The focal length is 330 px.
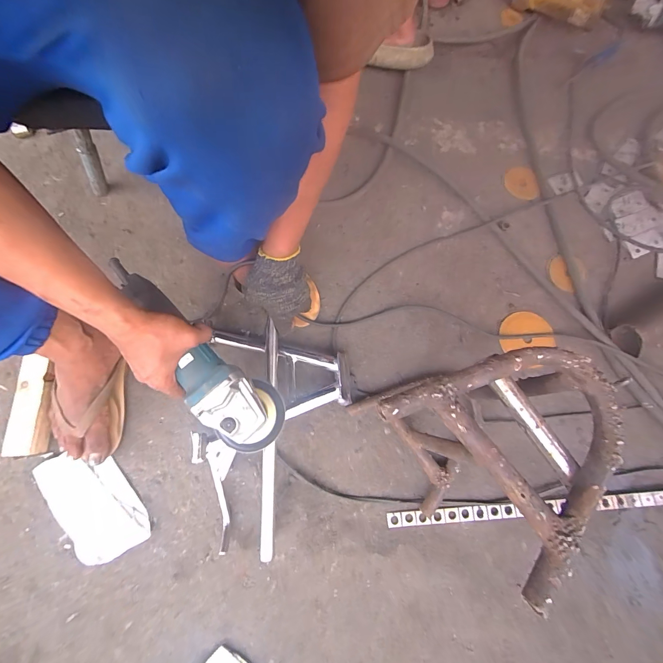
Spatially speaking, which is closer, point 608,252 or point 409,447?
point 409,447

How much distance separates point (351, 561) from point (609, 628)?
376mm

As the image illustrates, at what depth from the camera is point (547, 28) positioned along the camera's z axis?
790 mm

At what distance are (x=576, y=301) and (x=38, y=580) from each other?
94.1 cm

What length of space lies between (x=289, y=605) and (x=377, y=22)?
2.183 ft

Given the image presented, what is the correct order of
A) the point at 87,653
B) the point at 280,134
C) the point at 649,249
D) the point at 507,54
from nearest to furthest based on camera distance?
1. the point at 280,134
2. the point at 87,653
3. the point at 649,249
4. the point at 507,54

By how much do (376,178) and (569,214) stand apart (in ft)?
1.231

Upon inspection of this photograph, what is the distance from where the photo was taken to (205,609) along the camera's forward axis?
1.539 feet

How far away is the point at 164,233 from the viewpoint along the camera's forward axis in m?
0.611

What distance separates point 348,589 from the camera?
48.5 cm

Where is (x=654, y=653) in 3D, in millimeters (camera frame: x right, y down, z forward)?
(452, 450, 464)

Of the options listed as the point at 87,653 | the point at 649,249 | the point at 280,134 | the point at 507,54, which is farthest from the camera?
the point at 507,54

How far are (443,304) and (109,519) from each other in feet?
2.029

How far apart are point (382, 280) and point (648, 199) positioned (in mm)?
513

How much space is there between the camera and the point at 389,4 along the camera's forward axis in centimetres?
24.0

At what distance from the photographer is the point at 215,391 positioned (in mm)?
384

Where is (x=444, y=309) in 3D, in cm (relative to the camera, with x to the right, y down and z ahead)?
(20.0, -3.9, 58.9)

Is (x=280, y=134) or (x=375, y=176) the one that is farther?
(x=375, y=176)

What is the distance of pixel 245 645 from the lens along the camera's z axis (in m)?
0.457

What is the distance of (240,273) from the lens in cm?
53.3

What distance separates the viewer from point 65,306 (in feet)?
1.025

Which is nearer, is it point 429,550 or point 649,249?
point 429,550

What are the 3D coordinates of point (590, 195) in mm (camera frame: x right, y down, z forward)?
(489, -256, 626)
